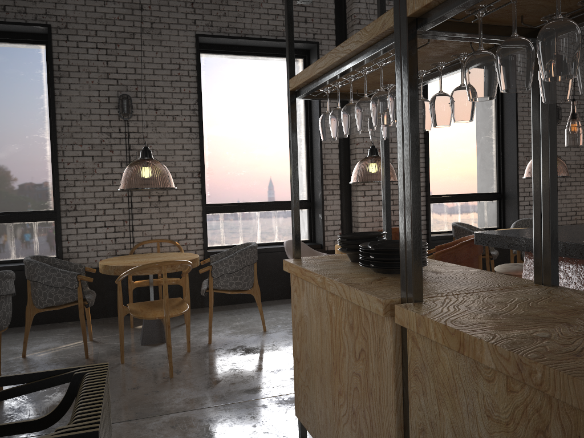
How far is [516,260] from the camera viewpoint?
7756 millimetres

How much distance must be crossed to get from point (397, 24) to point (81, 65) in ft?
16.6

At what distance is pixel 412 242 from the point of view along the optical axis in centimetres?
166

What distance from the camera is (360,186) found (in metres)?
6.56

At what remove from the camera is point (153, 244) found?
6086 millimetres

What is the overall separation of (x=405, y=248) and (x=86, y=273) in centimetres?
499

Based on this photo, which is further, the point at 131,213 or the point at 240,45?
the point at 240,45

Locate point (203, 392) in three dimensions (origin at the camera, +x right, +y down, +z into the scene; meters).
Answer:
(-0.63, 1.31, 3.62)

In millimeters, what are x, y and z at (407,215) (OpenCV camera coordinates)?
(384, 24, 1683)

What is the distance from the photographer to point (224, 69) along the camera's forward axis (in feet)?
21.7

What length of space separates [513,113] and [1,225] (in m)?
7.16

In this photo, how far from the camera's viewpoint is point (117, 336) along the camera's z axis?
5126 millimetres

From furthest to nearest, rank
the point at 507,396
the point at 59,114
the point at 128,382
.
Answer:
the point at 59,114
the point at 128,382
the point at 507,396

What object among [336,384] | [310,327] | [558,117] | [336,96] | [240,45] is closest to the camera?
[336,384]

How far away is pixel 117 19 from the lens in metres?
5.90

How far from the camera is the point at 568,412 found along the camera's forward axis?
1053 millimetres

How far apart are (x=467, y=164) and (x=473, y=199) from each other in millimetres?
555

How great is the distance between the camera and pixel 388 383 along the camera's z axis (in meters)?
1.79

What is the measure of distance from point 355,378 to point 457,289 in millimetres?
560

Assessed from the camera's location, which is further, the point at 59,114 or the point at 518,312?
the point at 59,114

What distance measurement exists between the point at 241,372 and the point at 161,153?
3097 mm

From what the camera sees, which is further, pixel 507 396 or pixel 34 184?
pixel 34 184

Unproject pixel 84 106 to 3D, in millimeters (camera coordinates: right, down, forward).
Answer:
(-2380, -1174, 5805)
